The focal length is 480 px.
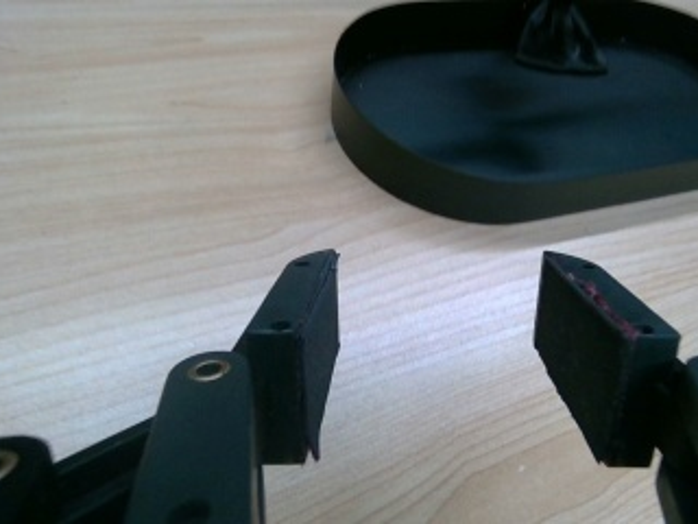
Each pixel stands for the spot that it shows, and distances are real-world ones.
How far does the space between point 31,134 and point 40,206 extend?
4.6 centimetres

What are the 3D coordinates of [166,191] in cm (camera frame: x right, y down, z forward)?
(-8.0, -3.1, 21.7)

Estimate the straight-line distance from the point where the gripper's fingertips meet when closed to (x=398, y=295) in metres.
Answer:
0.084

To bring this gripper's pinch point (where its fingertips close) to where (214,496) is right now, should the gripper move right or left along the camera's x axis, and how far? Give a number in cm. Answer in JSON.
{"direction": "left", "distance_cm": 3.4}

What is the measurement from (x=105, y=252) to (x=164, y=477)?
0.541 feet

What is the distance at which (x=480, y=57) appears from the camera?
30.4 centimetres

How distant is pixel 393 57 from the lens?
292mm

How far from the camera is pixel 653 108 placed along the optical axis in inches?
11.54

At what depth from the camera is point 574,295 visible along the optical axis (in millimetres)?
84

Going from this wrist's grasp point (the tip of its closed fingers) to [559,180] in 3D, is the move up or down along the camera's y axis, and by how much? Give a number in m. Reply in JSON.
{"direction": "up", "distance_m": 0.044}

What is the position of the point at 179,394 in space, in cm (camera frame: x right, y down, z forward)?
(-2.2, 1.8, 6.5)

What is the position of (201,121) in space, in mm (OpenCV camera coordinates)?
(-73, -71, 245)

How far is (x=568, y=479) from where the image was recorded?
0.158 metres

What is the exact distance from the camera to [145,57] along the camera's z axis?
0.271m

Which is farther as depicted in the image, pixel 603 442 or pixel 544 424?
pixel 544 424

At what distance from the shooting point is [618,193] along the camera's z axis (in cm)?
22.8

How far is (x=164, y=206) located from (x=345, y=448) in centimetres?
12.8

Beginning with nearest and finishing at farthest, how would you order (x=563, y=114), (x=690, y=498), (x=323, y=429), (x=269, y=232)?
(x=690, y=498)
(x=323, y=429)
(x=269, y=232)
(x=563, y=114)

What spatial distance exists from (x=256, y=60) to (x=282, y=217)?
0.120 m

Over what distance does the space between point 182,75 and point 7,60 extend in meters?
0.084

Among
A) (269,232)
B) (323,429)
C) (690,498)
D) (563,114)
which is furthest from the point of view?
(563,114)

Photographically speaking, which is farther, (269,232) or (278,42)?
(278,42)

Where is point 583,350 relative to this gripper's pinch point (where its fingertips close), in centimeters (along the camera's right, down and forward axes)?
(2.2, 0.8, -3.1)

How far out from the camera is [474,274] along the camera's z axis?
20.6cm

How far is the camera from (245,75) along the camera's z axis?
0.271m

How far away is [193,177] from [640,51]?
33.4cm

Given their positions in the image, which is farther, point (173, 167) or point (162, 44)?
point (162, 44)
